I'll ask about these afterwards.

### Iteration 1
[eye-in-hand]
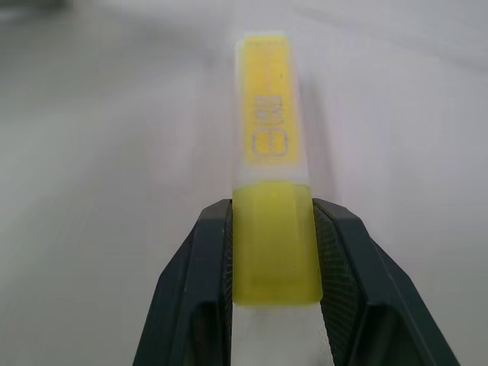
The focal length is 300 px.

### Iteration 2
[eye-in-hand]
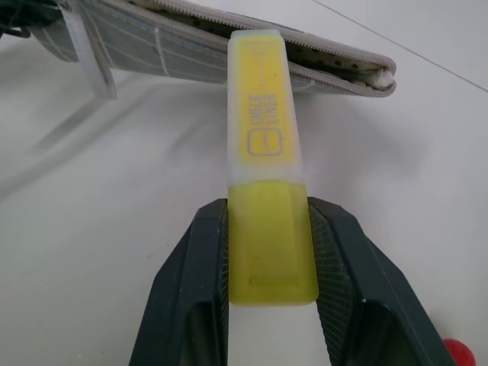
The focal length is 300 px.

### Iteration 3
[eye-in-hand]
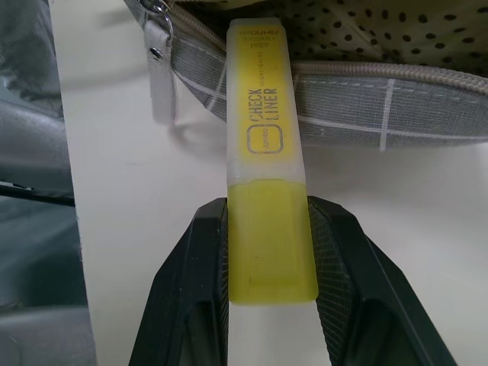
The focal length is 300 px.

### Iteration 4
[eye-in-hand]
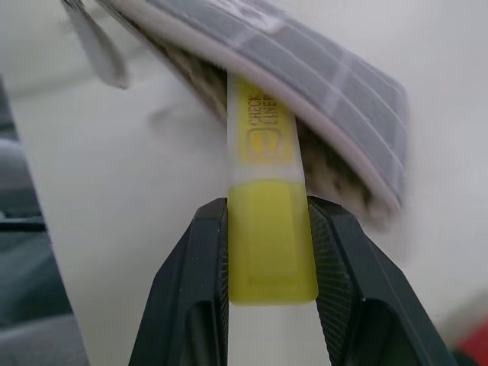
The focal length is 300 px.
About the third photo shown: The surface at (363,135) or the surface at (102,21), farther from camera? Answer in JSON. {"estimate": "surface at (102,21)"}
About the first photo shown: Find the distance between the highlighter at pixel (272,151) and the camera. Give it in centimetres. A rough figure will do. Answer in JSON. {"estimate_cm": 10}
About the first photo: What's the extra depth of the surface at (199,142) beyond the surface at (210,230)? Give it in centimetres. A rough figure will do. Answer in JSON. {"estimate_cm": 7}
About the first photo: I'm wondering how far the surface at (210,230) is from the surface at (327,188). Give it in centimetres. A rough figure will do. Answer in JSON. {"estimate_cm": 8}
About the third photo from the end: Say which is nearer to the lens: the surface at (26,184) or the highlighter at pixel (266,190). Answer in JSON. {"estimate": "highlighter at pixel (266,190)"}
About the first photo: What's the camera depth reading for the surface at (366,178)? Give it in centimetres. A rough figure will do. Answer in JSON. {"estimate_cm": 14}
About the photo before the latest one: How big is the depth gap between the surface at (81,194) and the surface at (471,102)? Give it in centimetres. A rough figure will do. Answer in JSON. {"estimate_cm": 7}
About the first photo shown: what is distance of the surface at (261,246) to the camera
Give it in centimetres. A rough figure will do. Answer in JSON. {"estimate_cm": 8}
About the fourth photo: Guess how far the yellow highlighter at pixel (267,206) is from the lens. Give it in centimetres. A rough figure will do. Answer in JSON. {"estimate_cm": 9}
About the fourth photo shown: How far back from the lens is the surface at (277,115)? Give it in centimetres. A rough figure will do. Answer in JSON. {"estimate_cm": 11}
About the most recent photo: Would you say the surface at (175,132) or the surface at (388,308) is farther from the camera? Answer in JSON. {"estimate": "surface at (175,132)"}
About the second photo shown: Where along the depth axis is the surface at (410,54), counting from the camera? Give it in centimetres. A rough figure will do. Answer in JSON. {"estimate_cm": 28}
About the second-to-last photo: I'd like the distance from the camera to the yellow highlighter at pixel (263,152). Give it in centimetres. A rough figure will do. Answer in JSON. {"estimate_cm": 9}
